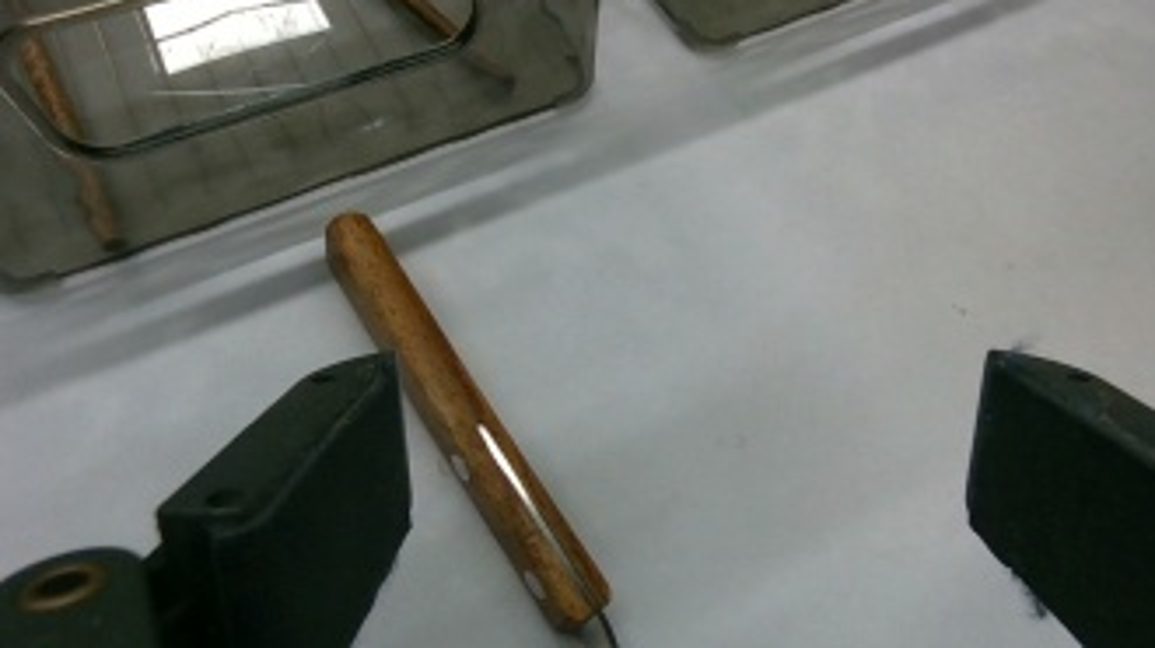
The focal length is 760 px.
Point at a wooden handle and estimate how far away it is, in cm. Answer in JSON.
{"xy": [565, 583], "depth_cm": 13.7}
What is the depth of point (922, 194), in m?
0.202
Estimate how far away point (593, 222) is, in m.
0.188
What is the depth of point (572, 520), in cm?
15.5
